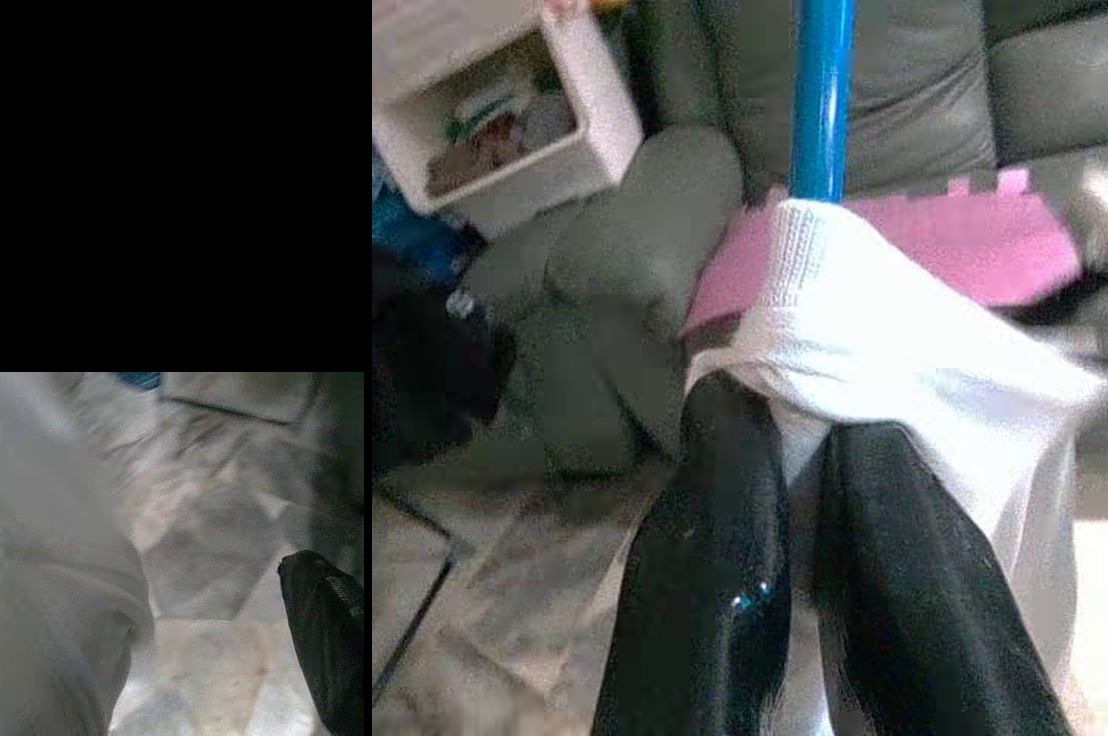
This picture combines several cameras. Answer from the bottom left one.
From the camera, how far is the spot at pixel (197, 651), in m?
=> Estimated at 0.746 metres.
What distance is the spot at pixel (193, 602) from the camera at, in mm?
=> It's 806 millimetres away.
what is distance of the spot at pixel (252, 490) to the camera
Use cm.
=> About 95.7 centimetres.
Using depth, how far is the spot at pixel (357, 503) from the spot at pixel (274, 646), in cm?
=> roughly 49.4 centimetres
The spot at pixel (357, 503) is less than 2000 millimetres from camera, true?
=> yes
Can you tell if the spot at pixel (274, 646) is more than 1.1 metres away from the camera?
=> no
